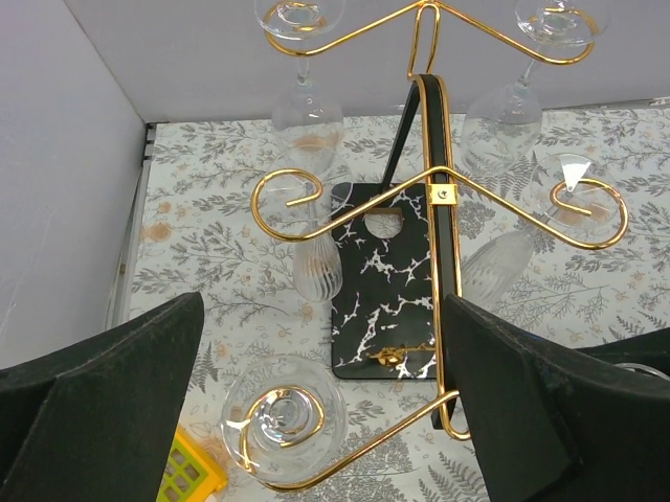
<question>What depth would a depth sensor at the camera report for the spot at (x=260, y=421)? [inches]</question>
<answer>9.2 inches.</answer>
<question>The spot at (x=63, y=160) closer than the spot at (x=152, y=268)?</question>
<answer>Yes.</answer>
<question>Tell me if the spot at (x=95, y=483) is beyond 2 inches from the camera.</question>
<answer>Yes.</answer>
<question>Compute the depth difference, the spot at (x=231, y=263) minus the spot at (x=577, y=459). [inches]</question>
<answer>18.9 inches.</answer>
